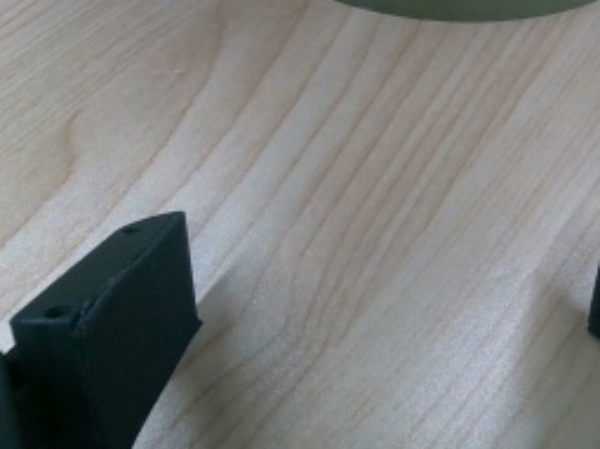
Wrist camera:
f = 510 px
The picture puts pixel (83, 203) at a depth of 11.9 centimeters.
The distance between the lens and pixel (81, 313) is 6.4 centimeters.
Measured from the camera, pixel (514, 424) is 8.8 centimeters away.
Relative to the camera, pixel (224, 97) sits at a depth of 13.0 centimeters.
Between pixel (554, 358) and pixel (224, 97), the distance is 9.6 centimeters.
Depth-wise, of pixel (554, 358) and pixel (234, 85), the nearer is pixel (554, 358).
The depth of pixel (337, 74) is 13.1 centimeters.
